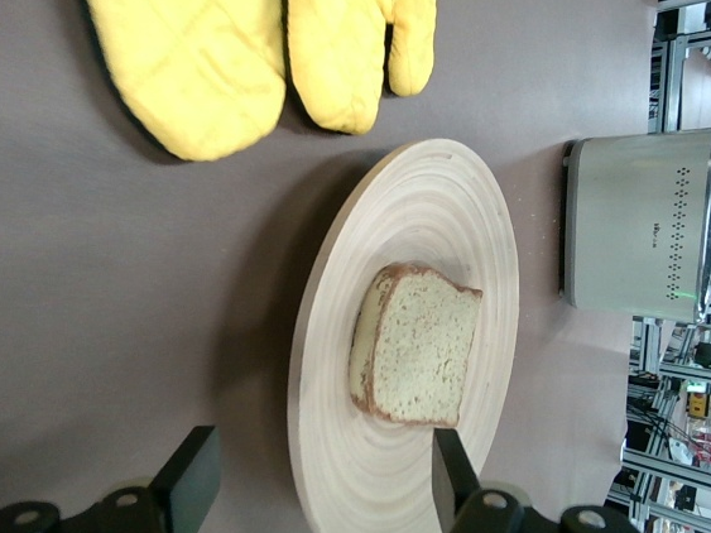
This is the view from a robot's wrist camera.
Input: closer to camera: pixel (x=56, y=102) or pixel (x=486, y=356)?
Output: pixel (x=56, y=102)
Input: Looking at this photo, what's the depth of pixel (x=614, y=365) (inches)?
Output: 44.8
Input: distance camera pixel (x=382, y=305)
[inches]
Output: 12.0
